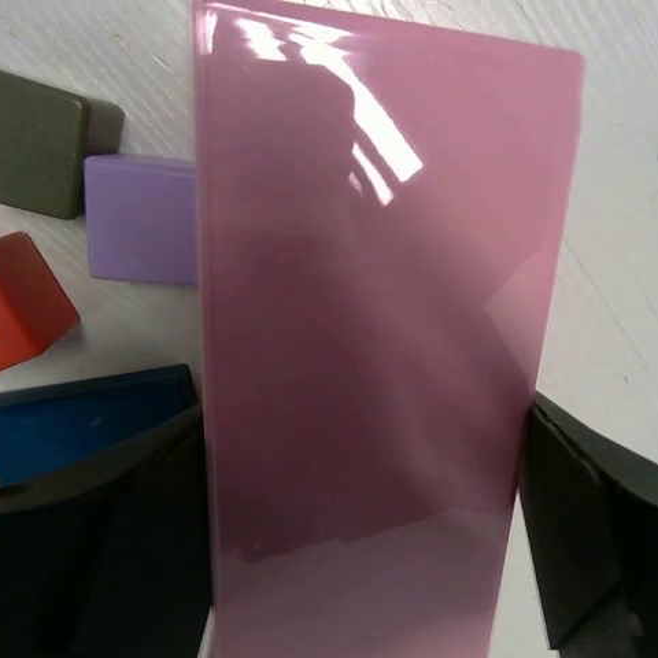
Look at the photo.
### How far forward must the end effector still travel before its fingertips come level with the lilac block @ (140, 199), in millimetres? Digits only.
24

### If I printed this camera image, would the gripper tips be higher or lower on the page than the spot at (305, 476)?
Higher.

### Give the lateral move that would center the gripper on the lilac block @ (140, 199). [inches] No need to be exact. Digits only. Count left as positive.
2

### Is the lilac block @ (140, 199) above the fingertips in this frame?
Yep.

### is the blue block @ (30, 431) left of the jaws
Yep.

